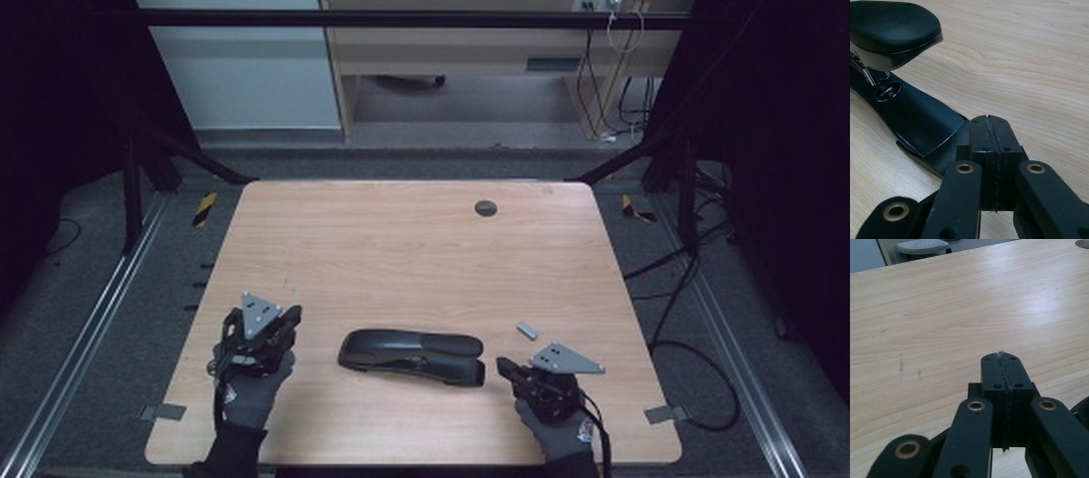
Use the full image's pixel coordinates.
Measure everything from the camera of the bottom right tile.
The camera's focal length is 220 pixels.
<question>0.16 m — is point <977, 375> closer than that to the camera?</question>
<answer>no</answer>
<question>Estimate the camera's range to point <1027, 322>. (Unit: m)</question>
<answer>0.294 m</answer>
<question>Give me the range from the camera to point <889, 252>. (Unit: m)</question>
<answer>1.371 m</answer>
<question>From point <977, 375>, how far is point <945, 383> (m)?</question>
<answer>0.036 m</answer>
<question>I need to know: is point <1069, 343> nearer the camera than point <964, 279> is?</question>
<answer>yes</answer>
